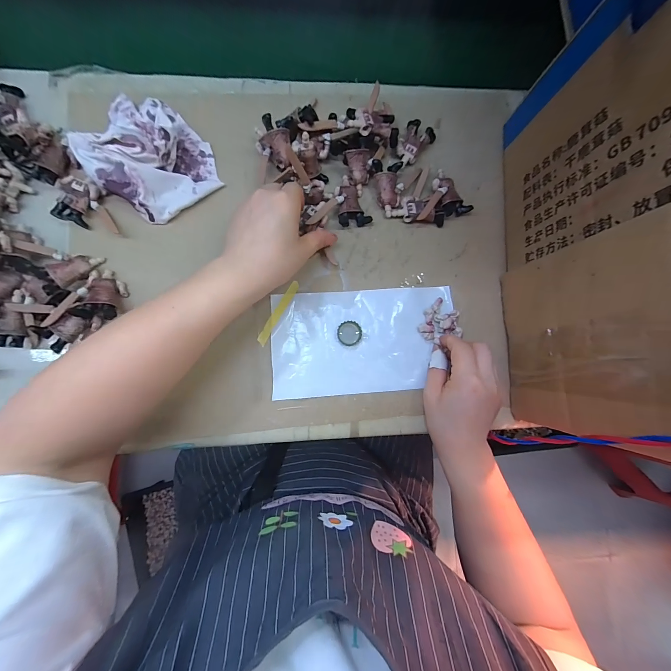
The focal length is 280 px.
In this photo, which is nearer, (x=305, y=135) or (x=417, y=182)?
(x=305, y=135)

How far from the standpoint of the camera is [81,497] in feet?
0.64

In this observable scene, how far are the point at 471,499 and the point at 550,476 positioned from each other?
1.42 meters

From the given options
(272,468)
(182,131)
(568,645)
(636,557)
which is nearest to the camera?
(568,645)

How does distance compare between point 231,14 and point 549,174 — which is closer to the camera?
point 549,174

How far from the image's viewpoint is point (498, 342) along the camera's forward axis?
0.35 metres

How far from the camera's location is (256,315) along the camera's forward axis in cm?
32.5

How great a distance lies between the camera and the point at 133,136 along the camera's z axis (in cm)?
28.4

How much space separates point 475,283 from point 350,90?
293 mm

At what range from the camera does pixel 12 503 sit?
0.17 m

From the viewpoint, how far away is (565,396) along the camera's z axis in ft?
0.89

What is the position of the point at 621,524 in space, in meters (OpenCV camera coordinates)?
(1.132, 0.747, 1.121)

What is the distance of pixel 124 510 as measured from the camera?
883mm

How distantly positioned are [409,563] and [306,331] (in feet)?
0.81

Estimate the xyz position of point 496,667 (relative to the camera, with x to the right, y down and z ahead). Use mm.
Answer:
(111, 228, 195)

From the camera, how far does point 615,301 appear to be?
21.9 cm

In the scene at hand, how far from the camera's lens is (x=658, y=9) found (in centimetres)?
20.0

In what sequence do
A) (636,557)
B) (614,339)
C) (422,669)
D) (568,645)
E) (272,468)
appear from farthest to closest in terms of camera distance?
1. (636,557)
2. (272,468)
3. (568,645)
4. (614,339)
5. (422,669)

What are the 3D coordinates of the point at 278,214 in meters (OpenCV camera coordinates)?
(-0.050, -0.107, 0.249)

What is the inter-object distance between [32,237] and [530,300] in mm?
545

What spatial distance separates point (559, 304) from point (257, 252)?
28.6cm

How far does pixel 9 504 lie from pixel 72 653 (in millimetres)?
91

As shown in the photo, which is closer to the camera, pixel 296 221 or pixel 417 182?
pixel 296 221
